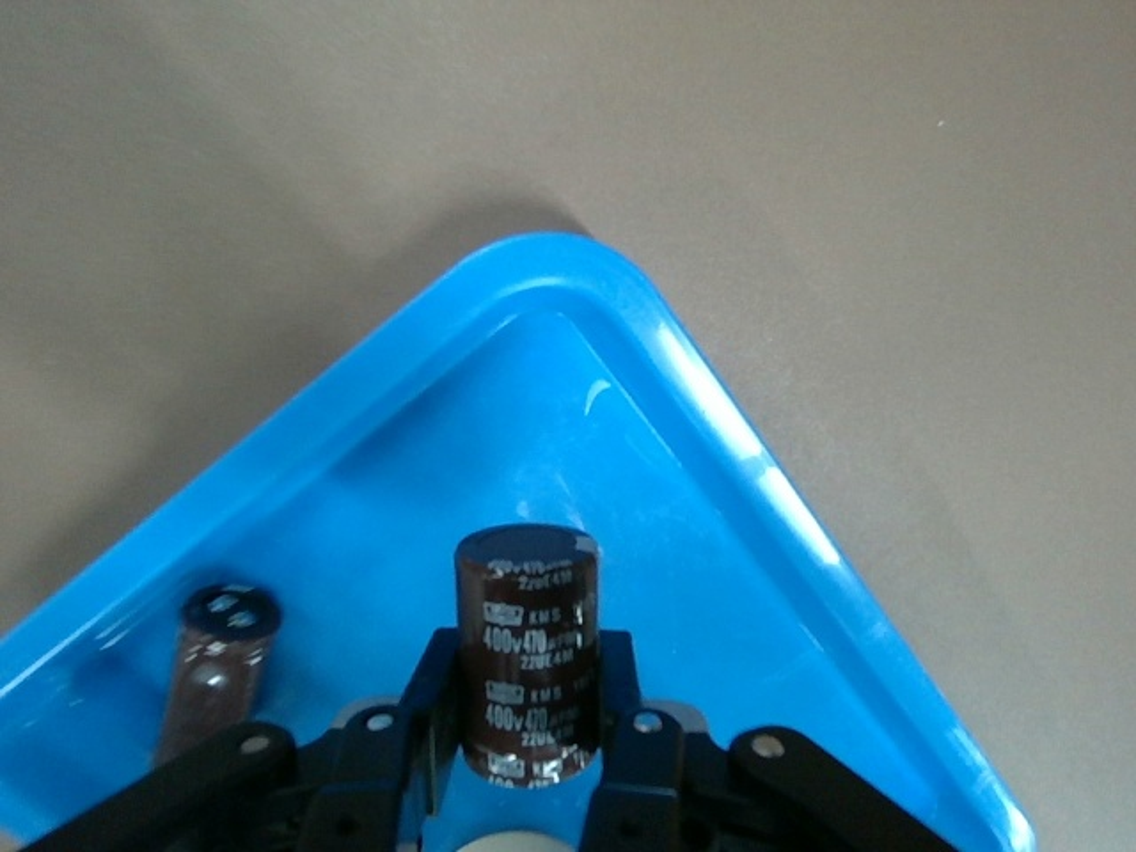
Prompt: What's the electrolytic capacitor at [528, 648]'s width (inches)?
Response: 1.1 inches wide.

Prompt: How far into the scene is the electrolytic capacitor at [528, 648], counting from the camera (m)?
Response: Looks like 0.127 meters.

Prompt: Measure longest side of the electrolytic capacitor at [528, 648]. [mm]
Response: 51 millimeters or so.

